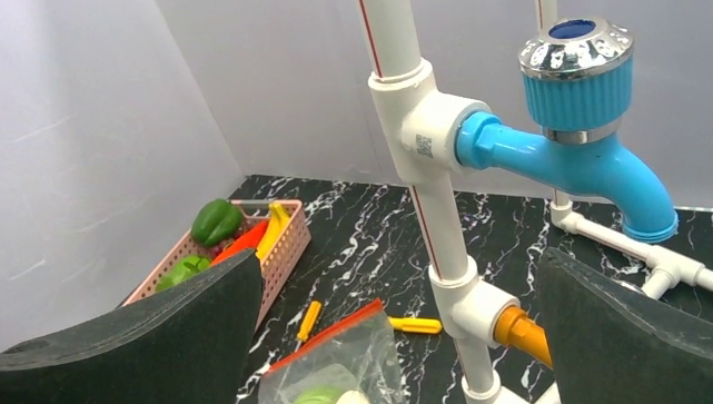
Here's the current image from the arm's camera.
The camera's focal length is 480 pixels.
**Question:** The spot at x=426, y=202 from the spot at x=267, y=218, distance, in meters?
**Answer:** 0.697 meters

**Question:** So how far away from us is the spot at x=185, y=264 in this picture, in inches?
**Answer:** 31.6 inches

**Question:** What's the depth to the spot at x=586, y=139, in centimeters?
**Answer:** 16.8 centimeters

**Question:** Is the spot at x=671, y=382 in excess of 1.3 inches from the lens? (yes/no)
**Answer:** yes

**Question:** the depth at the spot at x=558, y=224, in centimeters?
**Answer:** 76.0 centimeters

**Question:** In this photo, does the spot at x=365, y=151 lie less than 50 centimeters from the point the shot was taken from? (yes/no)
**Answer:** no

